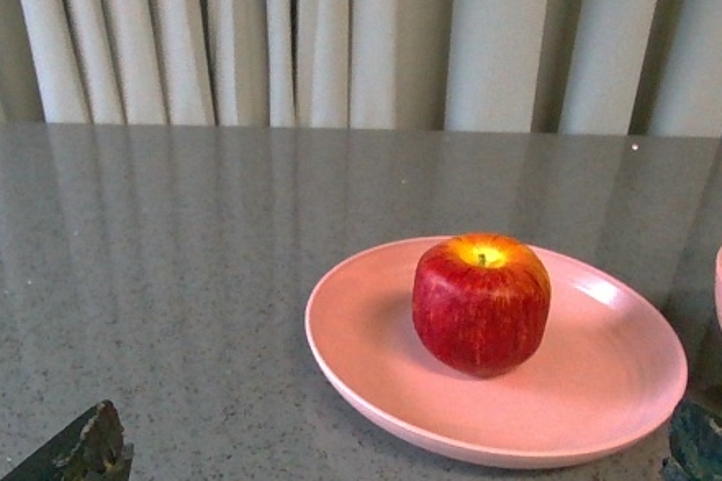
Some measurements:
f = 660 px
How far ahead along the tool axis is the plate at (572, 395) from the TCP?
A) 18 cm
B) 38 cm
A

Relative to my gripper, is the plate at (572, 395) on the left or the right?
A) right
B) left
A

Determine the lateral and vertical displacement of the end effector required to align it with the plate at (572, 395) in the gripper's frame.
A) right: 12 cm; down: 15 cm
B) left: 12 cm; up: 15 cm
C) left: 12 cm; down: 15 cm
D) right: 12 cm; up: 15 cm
A

